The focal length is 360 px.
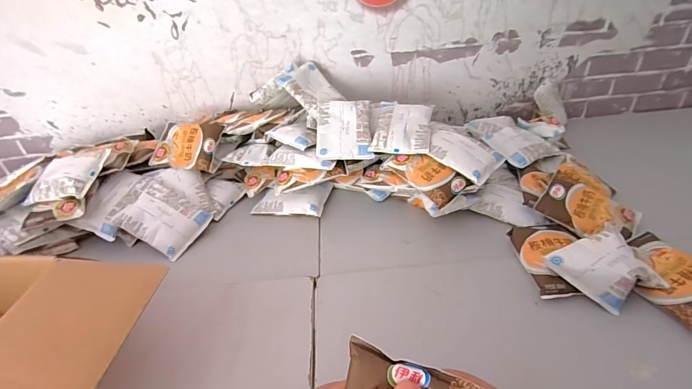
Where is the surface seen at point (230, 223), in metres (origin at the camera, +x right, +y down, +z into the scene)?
(-0.202, 0.051, 0.630)

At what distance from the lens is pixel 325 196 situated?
648mm

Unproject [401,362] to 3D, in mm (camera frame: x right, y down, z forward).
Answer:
(41, 125, 269)

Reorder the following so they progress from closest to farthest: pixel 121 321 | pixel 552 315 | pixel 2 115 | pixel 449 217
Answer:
1. pixel 121 321
2. pixel 552 315
3. pixel 449 217
4. pixel 2 115

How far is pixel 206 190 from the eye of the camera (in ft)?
2.163

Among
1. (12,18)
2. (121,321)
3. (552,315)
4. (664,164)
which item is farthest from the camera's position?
(664,164)

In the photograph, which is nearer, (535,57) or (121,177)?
(121,177)

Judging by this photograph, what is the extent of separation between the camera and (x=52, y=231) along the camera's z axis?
59.1cm

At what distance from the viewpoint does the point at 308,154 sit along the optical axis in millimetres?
613

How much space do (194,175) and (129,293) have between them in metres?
0.319

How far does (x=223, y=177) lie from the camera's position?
716 millimetres

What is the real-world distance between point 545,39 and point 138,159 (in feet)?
2.698

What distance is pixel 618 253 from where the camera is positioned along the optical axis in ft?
1.385

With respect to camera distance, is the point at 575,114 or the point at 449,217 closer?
the point at 449,217

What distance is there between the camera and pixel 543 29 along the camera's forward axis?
0.720 metres

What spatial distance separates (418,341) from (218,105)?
2.009 ft

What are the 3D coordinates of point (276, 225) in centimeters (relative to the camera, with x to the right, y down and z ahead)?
(-11.9, 5.3, 61.9)

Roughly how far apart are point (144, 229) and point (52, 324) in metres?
0.249

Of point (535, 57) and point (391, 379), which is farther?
point (535, 57)

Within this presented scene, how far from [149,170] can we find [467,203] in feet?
1.852

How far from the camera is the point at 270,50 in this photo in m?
0.712

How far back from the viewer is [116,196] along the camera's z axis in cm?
61.2

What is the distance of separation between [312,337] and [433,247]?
0.720ft
